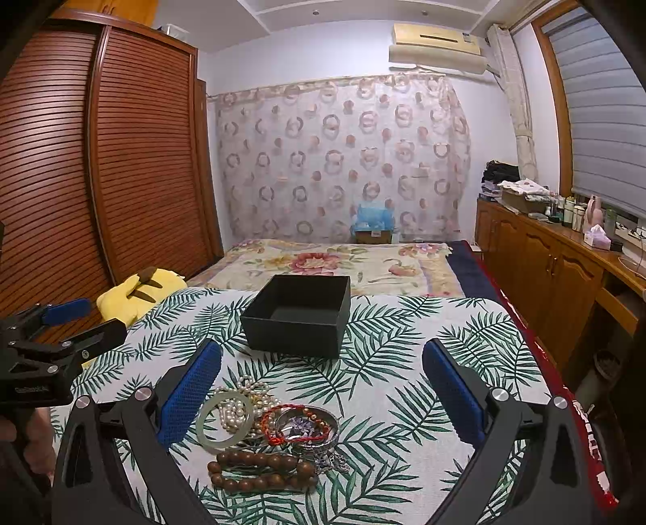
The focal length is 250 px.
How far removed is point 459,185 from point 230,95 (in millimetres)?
2286

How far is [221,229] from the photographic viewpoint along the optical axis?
240.1 cm

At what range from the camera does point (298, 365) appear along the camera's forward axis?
0.30 m

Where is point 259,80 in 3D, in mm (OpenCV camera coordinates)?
(-587, -1805, 1765)

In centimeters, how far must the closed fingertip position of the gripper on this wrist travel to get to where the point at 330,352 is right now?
17.9

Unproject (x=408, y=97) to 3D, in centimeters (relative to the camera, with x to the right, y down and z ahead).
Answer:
(73.4, -148.3, 163.9)

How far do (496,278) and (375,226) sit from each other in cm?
110.3

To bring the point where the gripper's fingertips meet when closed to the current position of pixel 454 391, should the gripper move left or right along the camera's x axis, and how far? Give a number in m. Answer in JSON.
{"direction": "right", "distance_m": 0.048}

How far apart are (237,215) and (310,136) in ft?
3.41

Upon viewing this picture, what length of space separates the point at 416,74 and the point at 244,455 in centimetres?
247.1

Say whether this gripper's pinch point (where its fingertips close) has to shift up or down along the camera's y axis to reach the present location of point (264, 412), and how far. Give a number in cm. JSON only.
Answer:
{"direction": "down", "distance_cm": 10.2}

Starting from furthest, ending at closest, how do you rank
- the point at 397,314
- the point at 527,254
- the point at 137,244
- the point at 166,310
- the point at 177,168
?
1. the point at 527,254
2. the point at 177,168
3. the point at 137,244
4. the point at 166,310
5. the point at 397,314

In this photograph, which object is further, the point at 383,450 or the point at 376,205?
the point at 376,205

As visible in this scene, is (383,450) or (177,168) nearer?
(383,450)

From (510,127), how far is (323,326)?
253.7 cm

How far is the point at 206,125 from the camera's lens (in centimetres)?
188.7

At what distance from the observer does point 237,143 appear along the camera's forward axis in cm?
202.2

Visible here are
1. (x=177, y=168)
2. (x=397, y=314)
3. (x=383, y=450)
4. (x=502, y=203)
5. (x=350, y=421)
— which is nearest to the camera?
(x=383, y=450)

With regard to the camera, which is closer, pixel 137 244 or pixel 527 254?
pixel 137 244

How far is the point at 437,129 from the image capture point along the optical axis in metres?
1.69

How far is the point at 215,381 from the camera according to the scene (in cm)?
27.3

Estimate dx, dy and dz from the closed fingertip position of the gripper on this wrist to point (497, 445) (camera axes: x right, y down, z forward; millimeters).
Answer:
(46, 9, -88)

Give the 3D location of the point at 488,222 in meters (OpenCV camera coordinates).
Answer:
(1.389, -0.416, 1.713)

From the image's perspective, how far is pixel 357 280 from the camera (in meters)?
1.12

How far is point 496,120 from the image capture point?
1.52 meters

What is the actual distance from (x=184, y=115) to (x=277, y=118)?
3.494 ft

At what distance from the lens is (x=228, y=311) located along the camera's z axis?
0.42 metres
